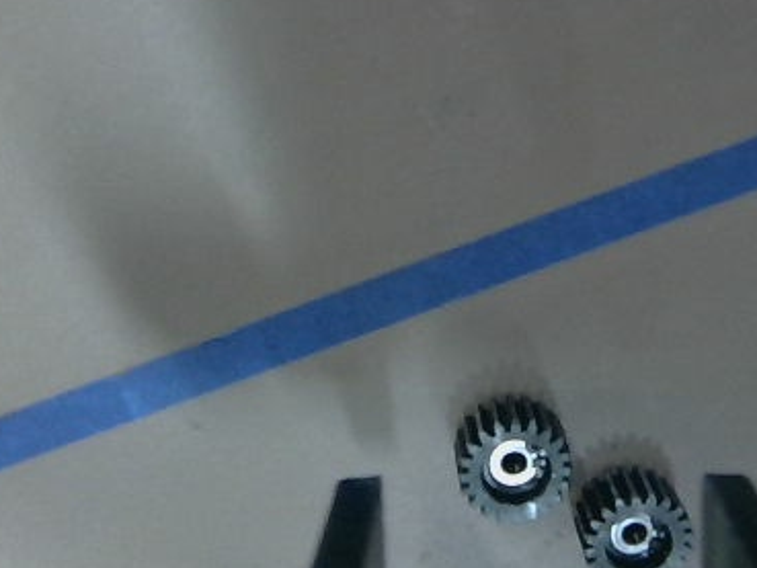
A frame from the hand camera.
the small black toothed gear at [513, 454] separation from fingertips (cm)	2.2
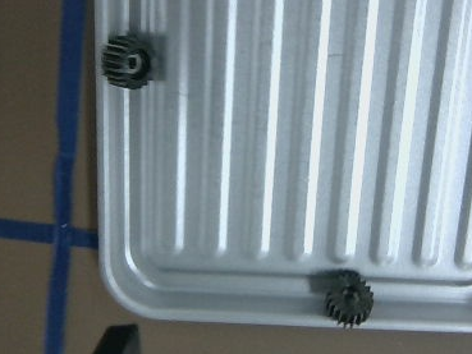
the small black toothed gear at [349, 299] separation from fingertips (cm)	12.2
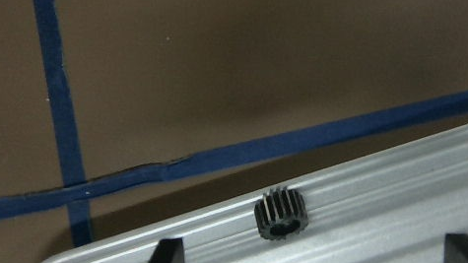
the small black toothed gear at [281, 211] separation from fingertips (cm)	3.1
